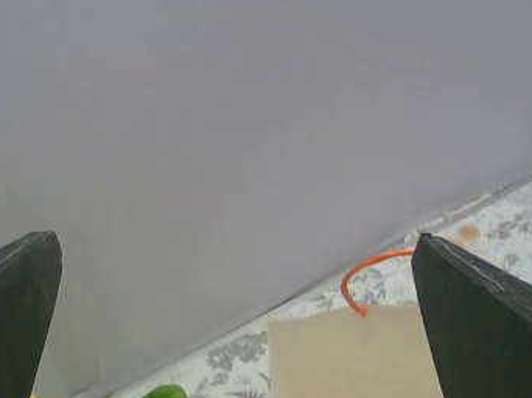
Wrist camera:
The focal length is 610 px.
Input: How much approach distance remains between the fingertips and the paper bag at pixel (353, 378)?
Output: Around 70 millimetres to go.
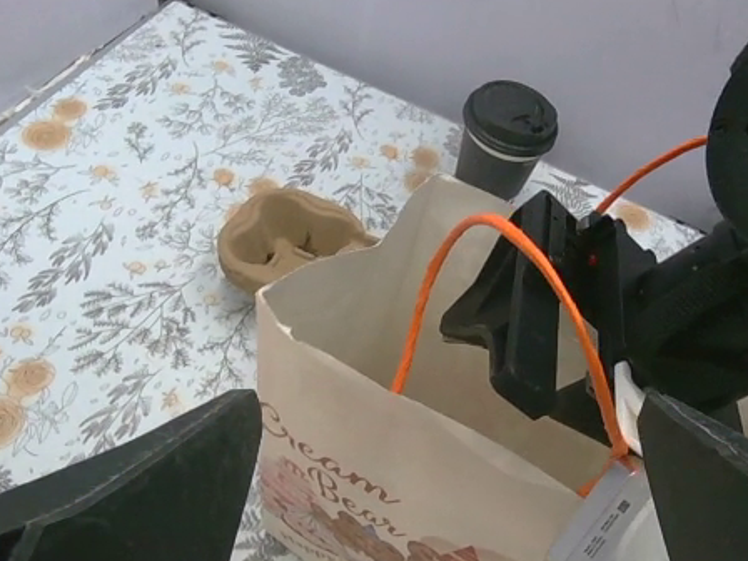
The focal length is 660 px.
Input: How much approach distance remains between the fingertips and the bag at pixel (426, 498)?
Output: Around 41 millimetres to go.
